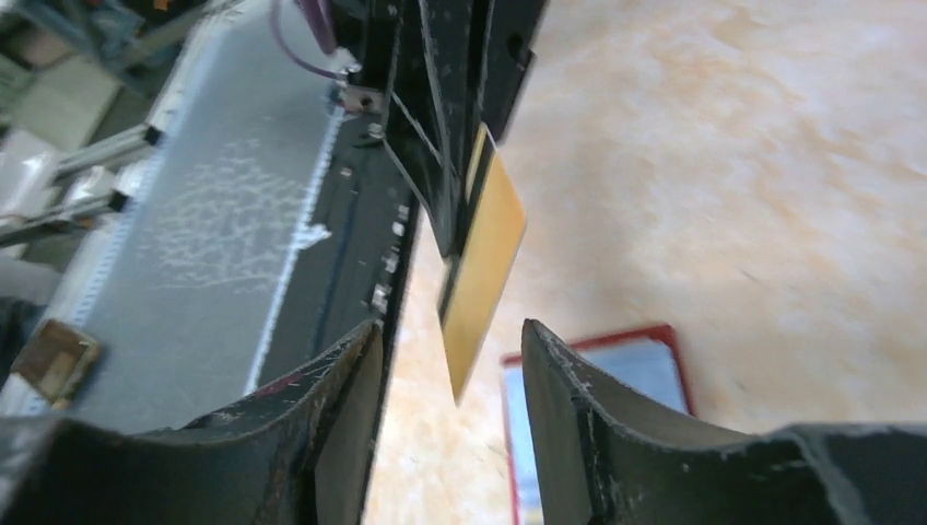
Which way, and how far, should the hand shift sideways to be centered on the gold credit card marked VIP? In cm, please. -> 0.9 right
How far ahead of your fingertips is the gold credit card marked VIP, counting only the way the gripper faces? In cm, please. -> 1.7
